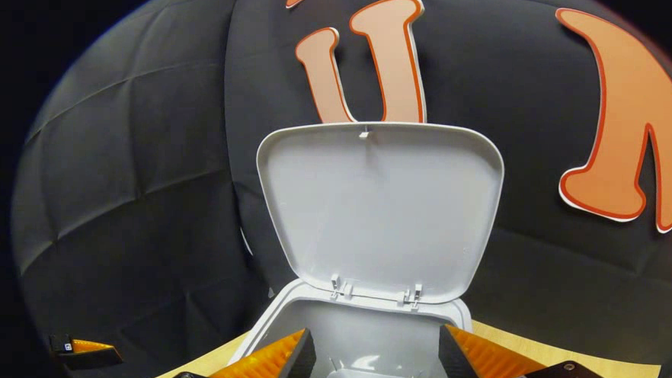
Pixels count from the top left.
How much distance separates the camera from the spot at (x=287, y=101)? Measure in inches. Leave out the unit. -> 19.6
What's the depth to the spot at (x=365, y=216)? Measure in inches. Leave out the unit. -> 8.4
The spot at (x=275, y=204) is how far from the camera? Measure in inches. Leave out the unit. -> 9.4
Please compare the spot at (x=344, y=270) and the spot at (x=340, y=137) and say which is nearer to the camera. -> spot at (x=340, y=137)
